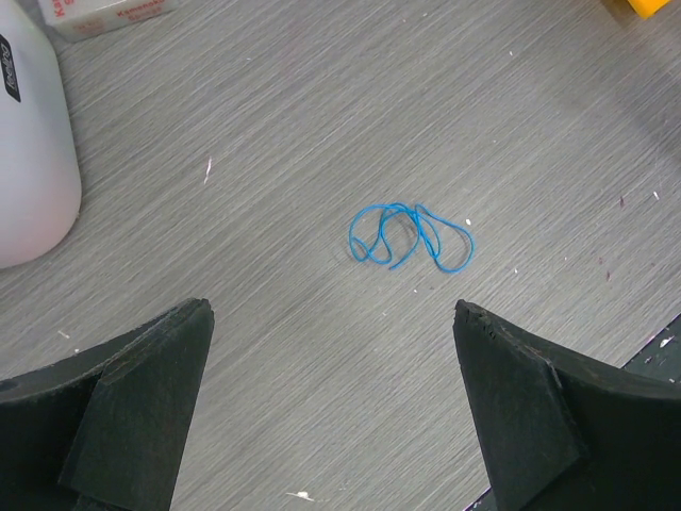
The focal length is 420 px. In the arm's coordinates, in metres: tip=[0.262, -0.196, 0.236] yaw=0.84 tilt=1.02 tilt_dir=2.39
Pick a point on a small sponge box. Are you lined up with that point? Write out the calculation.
Small sponge box: pixel (79, 20)
Going straight down, the gripper lands at: (326, 315)
Error right in the picture ~ -0.215 m
Error up in the picture ~ 0.253 m
Picture right, in the arm's axes = (cos(yaw), sin(yaw)) = (cos(0.84), sin(0.84)) = (0.667, 0.745)
Picture up, in the arm's axes = (-sin(yaw), cos(yaw)) = (-0.745, 0.667)
Move = error right * picture right + error up * picture up = -0.215 * (0.667, 0.745) + 0.253 * (-0.745, 0.667) = (-0.332, 0.009) m
Goal = tip + move = (0.262, -0.196) + (-0.332, 0.009) = (-0.070, -0.187) m
Length of the move = sqrt((-0.332)**2 + 0.009**2) = 0.332 m
Lined up (within 0.02 m)? 0.332 >= 0.02, so no
